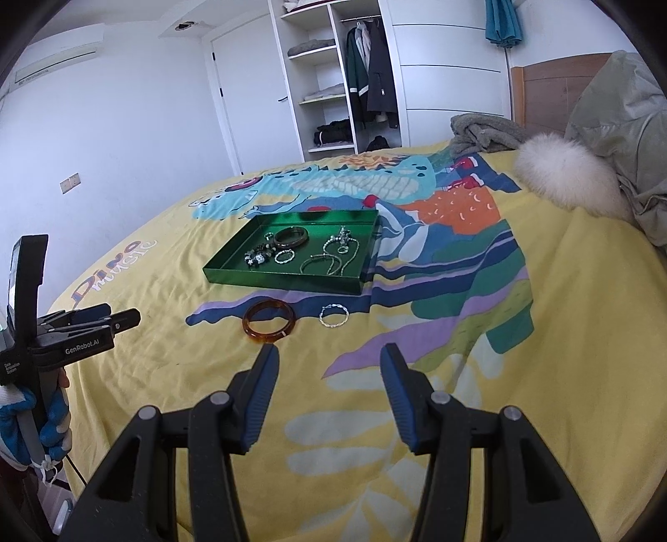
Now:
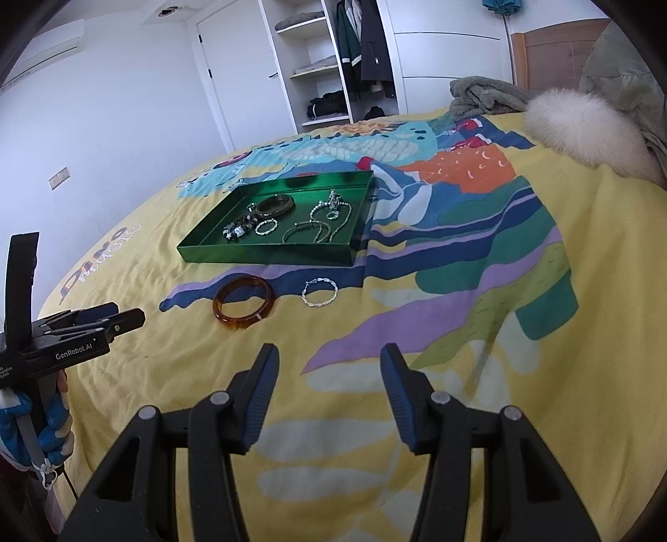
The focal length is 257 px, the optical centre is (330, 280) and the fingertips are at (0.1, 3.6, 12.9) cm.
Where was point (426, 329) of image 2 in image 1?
[418, 346]
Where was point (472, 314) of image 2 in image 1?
[454, 335]
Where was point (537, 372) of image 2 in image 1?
[501, 376]
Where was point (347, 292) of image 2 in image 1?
[357, 316]
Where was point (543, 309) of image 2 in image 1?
[508, 331]
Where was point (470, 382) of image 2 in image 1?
[450, 385]
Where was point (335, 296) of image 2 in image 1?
[347, 319]
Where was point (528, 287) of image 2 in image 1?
[496, 315]
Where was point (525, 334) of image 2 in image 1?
[493, 349]
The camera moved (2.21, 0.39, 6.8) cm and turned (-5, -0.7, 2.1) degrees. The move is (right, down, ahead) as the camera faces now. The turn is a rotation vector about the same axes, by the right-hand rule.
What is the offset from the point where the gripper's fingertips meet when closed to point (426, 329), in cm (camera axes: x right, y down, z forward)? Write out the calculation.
Same point in image 1: (418, 346)
Lens distortion: too large to triangulate
Depth ≈ 21.1 cm
Right of the camera ≈ 8.5 cm
Down from the camera ≈ 4.3 cm
Offset = (right, down, depth) - fingertips = (8.5, 4.3, 21.1) - (0.1, 3.6, 12.9) = (8.4, 0.7, 8.2) cm
Would the fingertips close on that exact spot? no
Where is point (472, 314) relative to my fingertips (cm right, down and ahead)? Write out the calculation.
Same point in image 1: (454, 335)
Lens distortion: too large to triangulate
Depth ≈ 19.3 cm
Right of the camera ≈ 12.2 cm
Down from the camera ≈ 2.9 cm
Offset = (right, down, depth) - fingertips = (12.2, 2.9, 19.3) - (0.1, 3.6, 12.9) = (12.1, -0.7, 6.4) cm
Would the fingertips close on that exact spot? no
